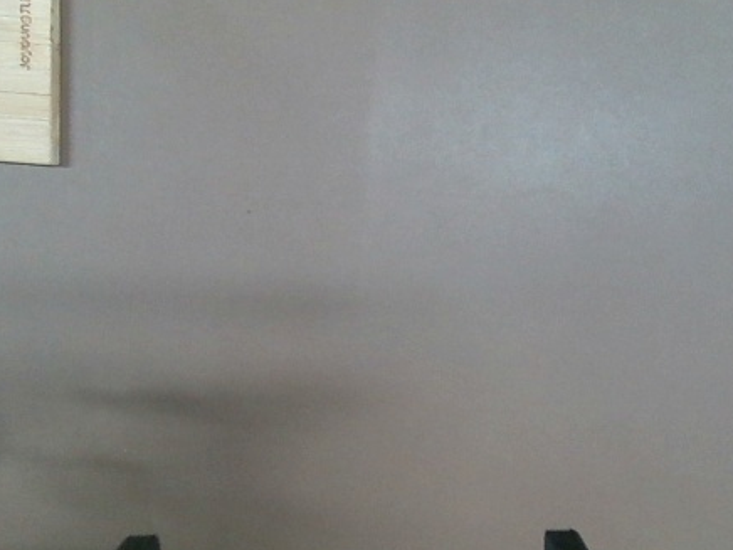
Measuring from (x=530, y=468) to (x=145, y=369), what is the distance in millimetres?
400

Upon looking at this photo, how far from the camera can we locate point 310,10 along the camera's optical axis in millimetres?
607

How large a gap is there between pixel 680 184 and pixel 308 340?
385 mm

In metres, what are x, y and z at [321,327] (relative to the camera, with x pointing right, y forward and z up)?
(-0.043, 0.641, -0.052)

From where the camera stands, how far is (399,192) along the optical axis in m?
0.621

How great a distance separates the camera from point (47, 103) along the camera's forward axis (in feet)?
2.030

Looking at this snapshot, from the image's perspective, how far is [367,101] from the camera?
0.613 metres

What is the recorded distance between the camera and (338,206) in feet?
2.055

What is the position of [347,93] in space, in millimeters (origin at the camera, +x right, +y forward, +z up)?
(-17, 613, 168)

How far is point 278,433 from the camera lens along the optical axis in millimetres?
658

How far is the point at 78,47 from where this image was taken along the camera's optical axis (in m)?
0.626

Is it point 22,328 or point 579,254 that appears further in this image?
point 22,328

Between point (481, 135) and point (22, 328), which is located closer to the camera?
point (481, 135)

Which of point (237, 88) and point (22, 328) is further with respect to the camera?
point (22, 328)

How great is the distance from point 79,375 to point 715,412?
63.8 cm

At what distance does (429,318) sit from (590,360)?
164mm

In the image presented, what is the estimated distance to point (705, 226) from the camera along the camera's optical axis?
60.2 centimetres

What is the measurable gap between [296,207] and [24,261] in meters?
0.276

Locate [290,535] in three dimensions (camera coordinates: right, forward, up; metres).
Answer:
(-0.079, 0.670, -0.272)

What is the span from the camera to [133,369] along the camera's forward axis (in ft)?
2.167

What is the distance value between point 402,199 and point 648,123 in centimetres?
23.8
